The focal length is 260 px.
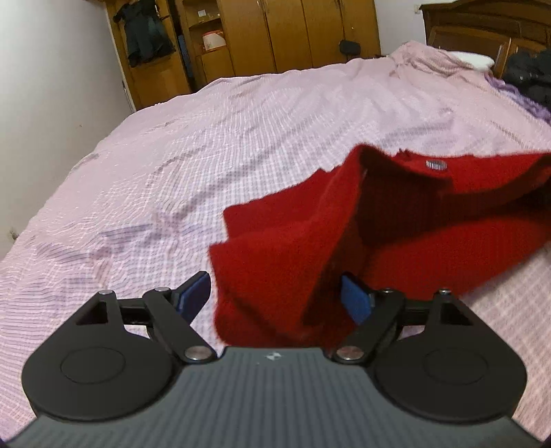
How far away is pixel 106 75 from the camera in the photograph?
2.15 meters

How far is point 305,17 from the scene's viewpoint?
1.95 metres

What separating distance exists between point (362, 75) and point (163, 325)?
1133 millimetres

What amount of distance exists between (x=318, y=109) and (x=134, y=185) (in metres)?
0.46

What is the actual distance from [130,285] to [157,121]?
762 millimetres

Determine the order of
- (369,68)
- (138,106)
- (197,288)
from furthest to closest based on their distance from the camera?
(138,106) → (369,68) → (197,288)

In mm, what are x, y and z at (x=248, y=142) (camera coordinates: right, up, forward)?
(-53, 147, 489)

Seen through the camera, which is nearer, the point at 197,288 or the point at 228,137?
the point at 197,288

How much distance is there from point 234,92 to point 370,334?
104.2 centimetres

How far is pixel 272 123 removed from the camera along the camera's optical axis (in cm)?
55.7

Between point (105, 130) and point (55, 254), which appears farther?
point (105, 130)

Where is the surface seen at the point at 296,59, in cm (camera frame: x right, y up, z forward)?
(20.3, 157.5, 221.9)

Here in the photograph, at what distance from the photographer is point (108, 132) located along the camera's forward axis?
2.23m

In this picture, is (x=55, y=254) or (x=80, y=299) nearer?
(x=80, y=299)

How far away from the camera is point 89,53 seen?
176.6cm

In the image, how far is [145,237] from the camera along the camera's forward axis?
1.018ft

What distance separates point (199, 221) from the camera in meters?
0.33

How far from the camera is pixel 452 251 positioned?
0.574ft

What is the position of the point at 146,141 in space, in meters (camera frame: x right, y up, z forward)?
(-0.378, 0.224, 0.665)

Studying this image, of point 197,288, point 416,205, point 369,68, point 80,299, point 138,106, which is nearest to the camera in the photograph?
point 197,288

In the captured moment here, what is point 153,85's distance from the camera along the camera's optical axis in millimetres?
2567

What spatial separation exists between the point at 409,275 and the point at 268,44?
261.3cm

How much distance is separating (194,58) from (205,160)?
107.79 inches
